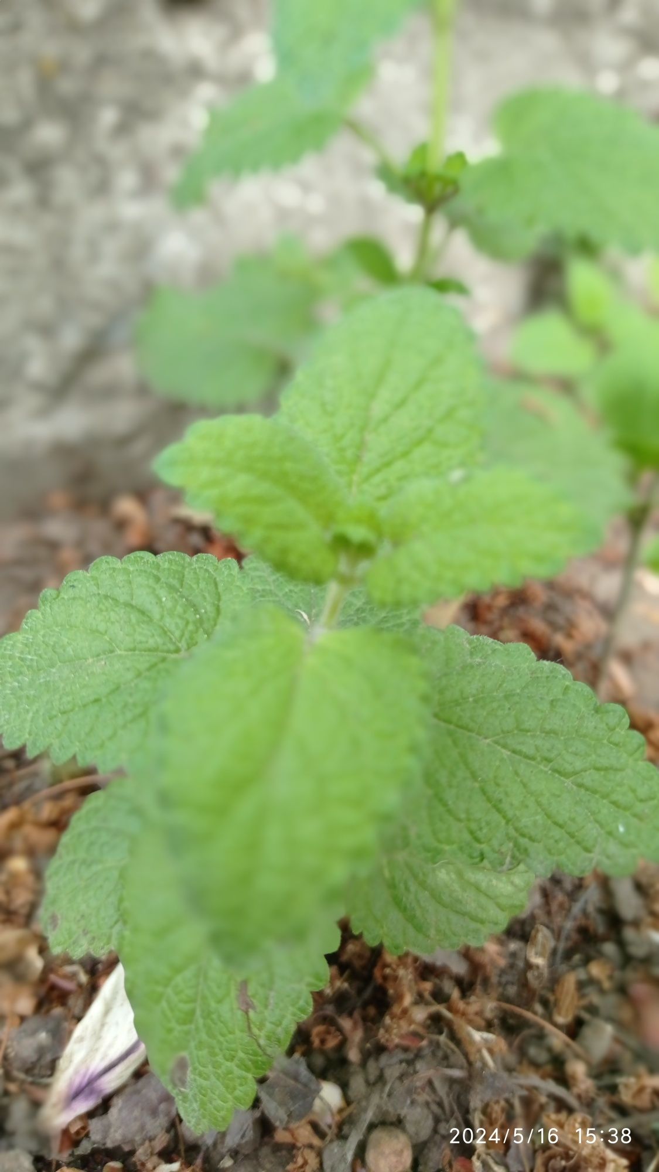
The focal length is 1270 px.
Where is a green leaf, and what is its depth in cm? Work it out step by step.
Position in the image: (284, 771)
Edges: (221, 954), (333, 630)
Span in pixels = √((333 - 221)² + (954 - 630)²) = 343 px
True span ≈ 4.2 cm
Distance = focal length × true span / span in pixels = 1270 × 4.2 / 343 = 15.6 cm
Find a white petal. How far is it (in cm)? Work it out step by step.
Position in the image: (94, 1056)
Edges: (54, 1133), (122, 966)
Span in pixels = √((122 - 54)² + (1133 - 966)²) = 180 px
True span ≈ 3.0 cm
Distance = focal length × true span / span in pixels = 1270 × 3.0 / 180 = 21.2 cm
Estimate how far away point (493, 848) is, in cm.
18.7
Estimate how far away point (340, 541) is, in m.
0.182
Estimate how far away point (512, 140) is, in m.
0.296
